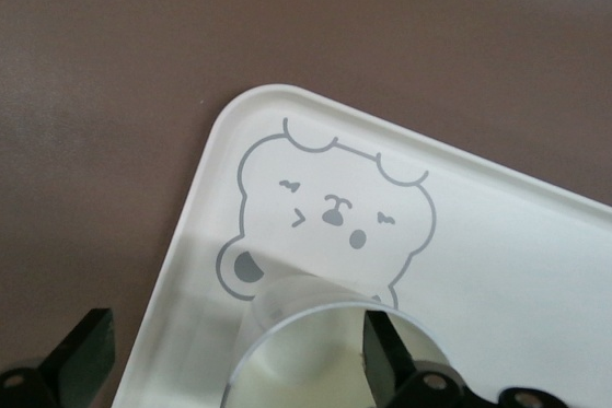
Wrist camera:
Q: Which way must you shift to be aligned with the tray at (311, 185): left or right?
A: Right, as far as I can tell.
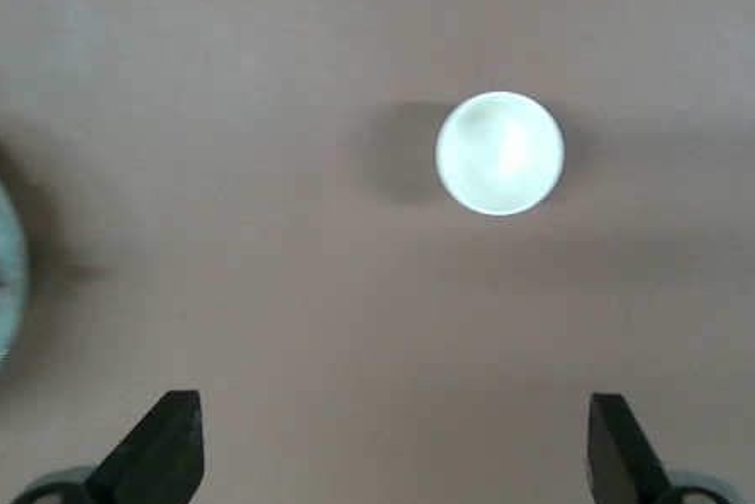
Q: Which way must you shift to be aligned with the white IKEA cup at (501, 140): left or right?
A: Right, as far as I can tell.
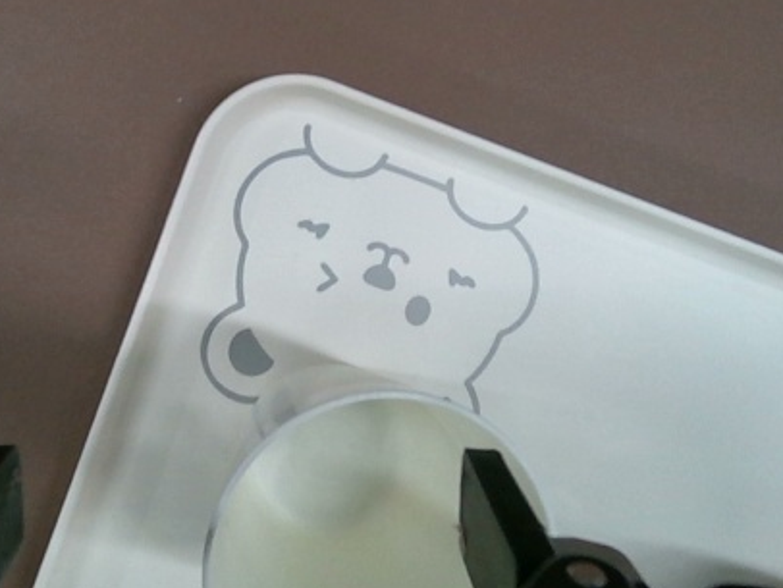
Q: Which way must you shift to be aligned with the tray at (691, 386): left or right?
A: Right, as far as I can tell.
